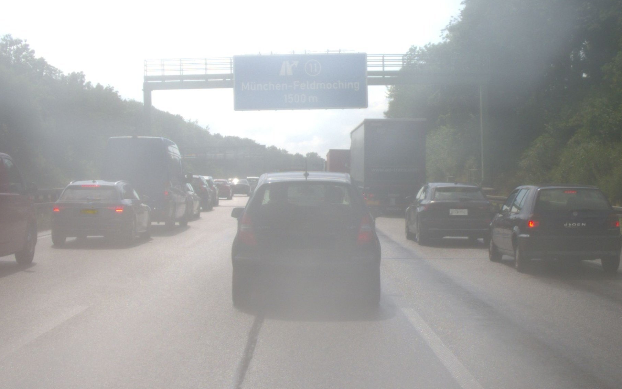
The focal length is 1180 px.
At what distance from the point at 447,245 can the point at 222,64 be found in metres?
46.0

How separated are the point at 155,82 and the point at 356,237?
193 ft

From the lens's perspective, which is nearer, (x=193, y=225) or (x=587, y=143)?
(x=193, y=225)

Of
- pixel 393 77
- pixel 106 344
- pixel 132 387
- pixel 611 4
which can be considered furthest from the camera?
pixel 393 77

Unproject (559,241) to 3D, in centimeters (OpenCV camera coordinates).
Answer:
(381, 72, 1809)

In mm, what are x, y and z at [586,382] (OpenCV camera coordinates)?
(2080, 1407, 8892)

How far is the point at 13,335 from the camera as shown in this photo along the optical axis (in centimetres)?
1124

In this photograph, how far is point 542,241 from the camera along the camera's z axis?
59.1 feet

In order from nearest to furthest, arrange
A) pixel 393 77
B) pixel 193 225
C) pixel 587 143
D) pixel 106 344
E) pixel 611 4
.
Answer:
pixel 106 344
pixel 193 225
pixel 611 4
pixel 587 143
pixel 393 77

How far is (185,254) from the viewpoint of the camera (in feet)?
77.1

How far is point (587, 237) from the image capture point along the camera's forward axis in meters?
18.1

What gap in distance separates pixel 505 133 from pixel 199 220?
45.7 m

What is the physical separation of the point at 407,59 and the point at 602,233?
173 ft

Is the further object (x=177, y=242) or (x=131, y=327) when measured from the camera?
(x=177, y=242)

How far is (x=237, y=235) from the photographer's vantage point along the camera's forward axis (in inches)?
524

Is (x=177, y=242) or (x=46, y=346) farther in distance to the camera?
(x=177, y=242)

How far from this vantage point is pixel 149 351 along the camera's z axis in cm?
1014

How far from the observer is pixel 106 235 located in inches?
1003

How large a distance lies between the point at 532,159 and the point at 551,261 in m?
54.1

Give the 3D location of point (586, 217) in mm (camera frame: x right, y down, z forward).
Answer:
(4243, 349, 18122)

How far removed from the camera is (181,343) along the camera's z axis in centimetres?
1060

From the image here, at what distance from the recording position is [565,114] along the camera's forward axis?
6796 centimetres

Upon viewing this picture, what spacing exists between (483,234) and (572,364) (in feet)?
53.4
